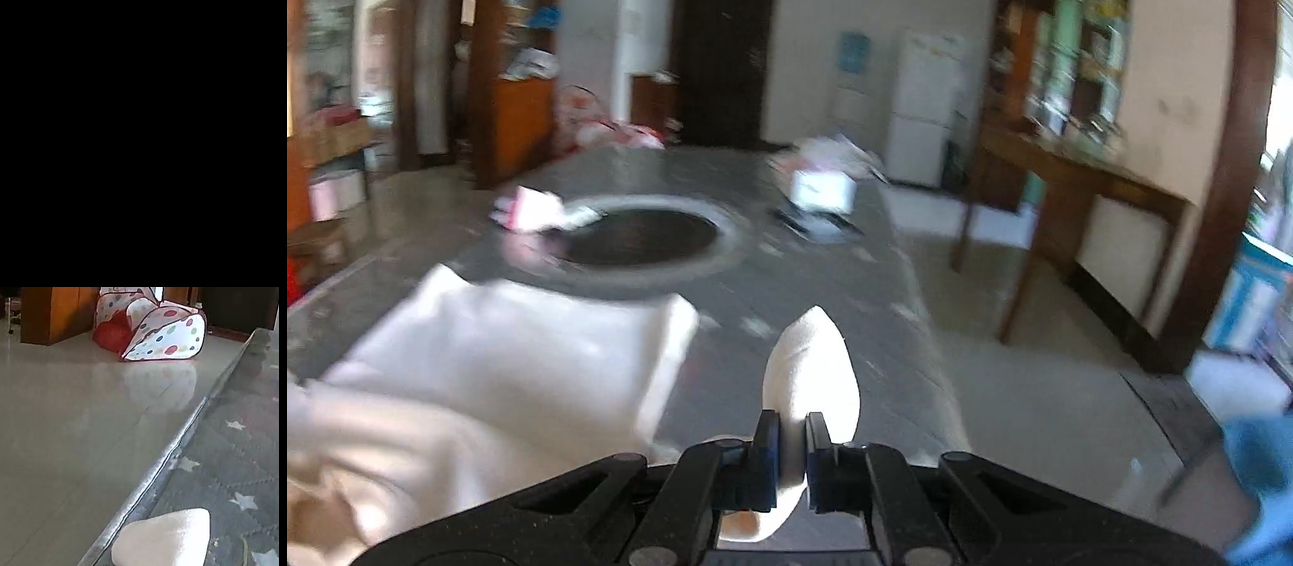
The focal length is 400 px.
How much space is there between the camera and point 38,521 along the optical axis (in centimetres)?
131.2

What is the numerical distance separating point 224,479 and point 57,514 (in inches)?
44.68

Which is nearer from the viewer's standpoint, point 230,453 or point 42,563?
point 230,453

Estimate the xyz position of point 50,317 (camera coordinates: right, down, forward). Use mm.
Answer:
(-752, -935, 3226)

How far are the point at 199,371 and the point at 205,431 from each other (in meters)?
2.637

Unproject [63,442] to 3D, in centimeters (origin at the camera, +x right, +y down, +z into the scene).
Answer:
(-35.3, 6.6, 182.8)

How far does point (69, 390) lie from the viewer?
7.948 ft

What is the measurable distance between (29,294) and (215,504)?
130.13 inches

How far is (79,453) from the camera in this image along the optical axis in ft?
5.730

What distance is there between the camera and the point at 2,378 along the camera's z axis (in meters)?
2.565

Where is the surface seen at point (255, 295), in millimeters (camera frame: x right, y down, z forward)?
(1289, -1552, 4271)

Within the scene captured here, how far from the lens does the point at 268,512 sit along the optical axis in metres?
0.276

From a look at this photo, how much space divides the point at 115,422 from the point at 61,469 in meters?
0.524

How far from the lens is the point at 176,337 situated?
9.747 feet

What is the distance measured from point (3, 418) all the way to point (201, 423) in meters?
1.792

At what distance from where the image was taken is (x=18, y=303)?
3.502m

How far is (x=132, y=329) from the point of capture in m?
3.213

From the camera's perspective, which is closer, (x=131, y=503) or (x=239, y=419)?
(x=131, y=503)

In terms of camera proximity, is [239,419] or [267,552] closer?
[267,552]

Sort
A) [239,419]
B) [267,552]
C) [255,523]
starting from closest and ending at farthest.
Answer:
[267,552]
[255,523]
[239,419]

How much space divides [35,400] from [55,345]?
1.214m

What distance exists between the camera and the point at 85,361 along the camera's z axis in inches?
117.69

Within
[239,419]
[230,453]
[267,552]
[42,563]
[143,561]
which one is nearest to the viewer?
[143,561]
